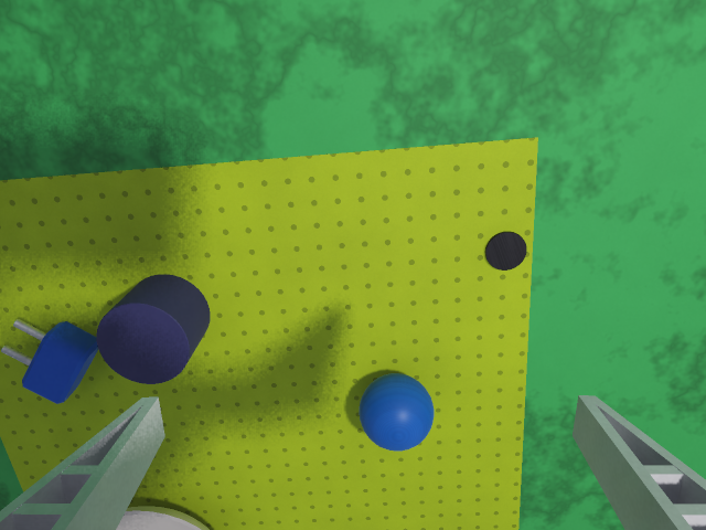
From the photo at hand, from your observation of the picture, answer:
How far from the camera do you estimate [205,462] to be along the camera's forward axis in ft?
1.023

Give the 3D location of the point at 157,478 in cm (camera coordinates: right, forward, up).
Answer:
(-12.3, 31.8, -13.4)

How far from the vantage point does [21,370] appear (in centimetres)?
29.0

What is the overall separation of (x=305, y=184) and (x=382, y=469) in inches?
7.15

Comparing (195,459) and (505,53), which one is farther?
(195,459)

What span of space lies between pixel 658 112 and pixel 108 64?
0.823 feet

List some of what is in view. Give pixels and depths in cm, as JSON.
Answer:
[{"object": "ball", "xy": [396, 412], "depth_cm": 25.1}, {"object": "charger", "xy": [55, 359], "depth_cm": 26.2}, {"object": "cylinder", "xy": [153, 329], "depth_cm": 23.8}, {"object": "coin", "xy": [505, 251], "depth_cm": 25.5}]

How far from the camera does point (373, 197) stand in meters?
0.248

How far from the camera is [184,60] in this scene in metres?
0.228

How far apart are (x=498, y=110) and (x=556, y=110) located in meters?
0.027

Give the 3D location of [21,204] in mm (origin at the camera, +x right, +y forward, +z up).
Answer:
(-166, 254, 30)

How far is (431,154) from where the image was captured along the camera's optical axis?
24.0 centimetres

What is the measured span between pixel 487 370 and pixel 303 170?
0.149 m

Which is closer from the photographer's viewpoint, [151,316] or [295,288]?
[151,316]

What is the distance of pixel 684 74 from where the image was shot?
0.225 meters

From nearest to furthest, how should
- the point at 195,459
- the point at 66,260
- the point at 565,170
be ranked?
the point at 565,170, the point at 66,260, the point at 195,459

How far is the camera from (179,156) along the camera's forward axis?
0.799 feet

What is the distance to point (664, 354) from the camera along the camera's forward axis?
277mm
